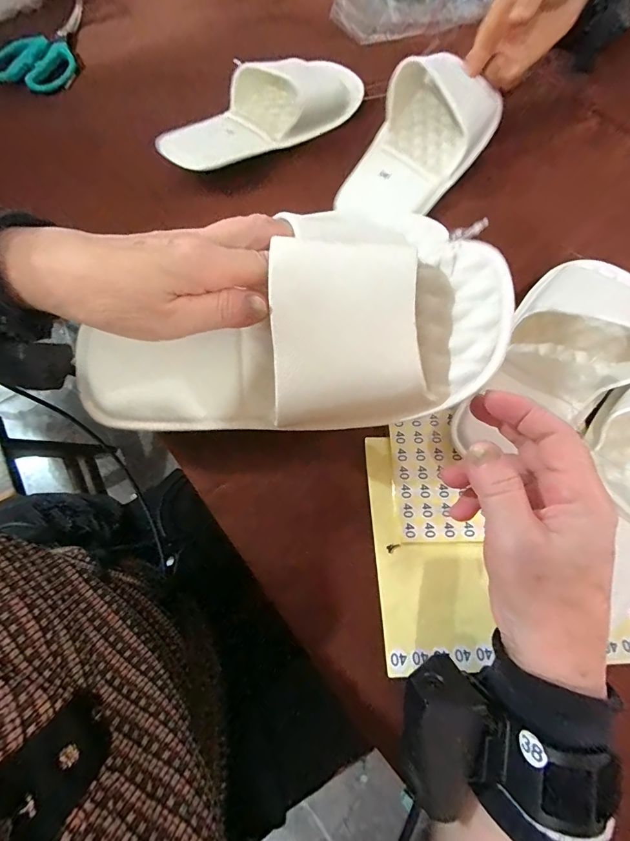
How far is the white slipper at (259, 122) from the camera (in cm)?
38.7
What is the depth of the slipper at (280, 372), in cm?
23.5
